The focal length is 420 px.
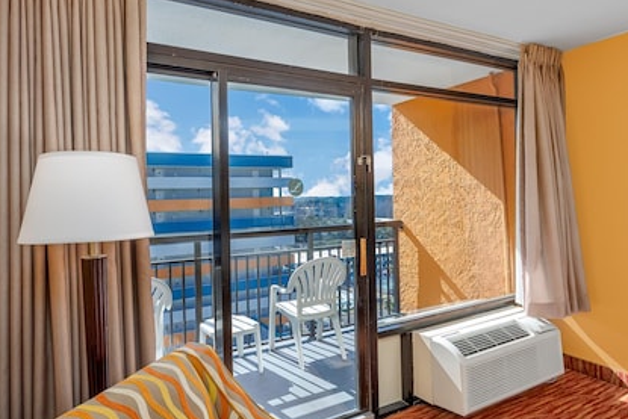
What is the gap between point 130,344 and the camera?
5.19ft

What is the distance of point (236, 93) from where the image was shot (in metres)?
2.09

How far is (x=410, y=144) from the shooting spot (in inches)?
122

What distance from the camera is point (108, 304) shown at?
152cm

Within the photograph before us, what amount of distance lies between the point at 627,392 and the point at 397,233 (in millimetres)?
1795

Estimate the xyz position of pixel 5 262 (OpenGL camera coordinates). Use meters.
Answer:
(-1.06, -0.18, -1.33)

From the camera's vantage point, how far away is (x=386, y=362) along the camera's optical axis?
274cm

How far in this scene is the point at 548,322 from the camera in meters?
3.24

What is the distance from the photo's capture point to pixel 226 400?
131cm

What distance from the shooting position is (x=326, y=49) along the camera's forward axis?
2463mm

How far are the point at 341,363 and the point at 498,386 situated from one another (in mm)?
946

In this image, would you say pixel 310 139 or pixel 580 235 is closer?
pixel 310 139

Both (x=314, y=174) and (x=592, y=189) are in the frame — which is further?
(x=592, y=189)

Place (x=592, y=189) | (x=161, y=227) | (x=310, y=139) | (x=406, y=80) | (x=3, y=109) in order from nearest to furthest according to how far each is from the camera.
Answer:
(x=3, y=109)
(x=161, y=227)
(x=310, y=139)
(x=406, y=80)
(x=592, y=189)

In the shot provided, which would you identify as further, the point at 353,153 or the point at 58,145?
the point at 353,153

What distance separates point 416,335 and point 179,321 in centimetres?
152

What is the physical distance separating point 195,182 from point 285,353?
1.35 metres

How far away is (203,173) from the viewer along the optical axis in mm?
2007

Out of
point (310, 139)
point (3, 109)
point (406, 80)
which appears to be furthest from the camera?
point (406, 80)

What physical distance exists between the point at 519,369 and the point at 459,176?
1.36 metres

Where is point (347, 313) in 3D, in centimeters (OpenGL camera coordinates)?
(19, -64, -269)

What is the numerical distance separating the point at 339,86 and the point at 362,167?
482 millimetres

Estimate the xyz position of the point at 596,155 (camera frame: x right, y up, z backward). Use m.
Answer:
(1.97, 0.39, -3.29)
